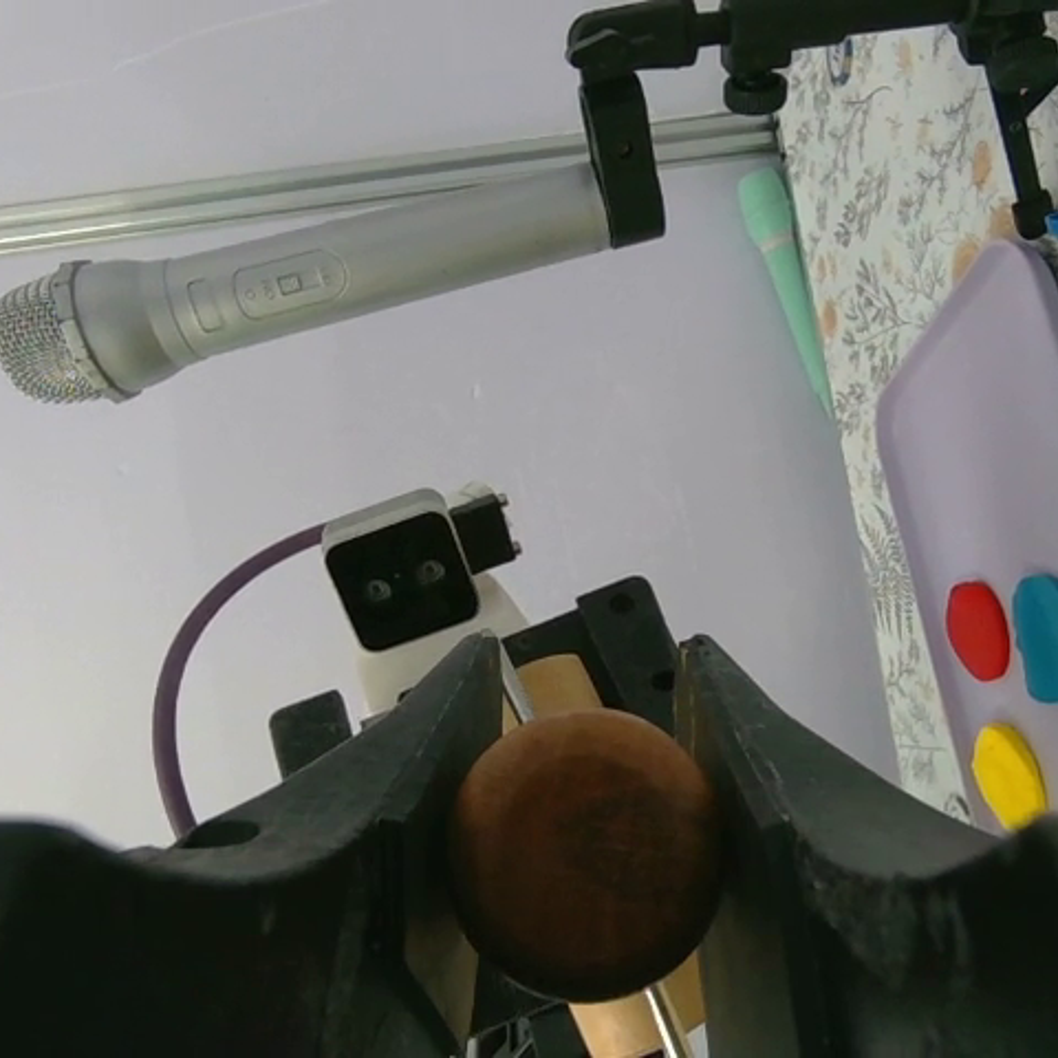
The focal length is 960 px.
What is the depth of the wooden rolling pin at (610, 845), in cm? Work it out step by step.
True size ≈ 2.6 cm
Opposite edges: (500, 967), (690, 758)
Apparent size = sqrt((690 - 500)^2 + (967 - 758)^2) = 282 px
Distance from the camera = focal length * true size / apparent size = 960 * 2.6 / 282 = 8.9 cm
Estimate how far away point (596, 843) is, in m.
0.089
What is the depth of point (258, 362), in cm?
81.4
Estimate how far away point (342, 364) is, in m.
0.818
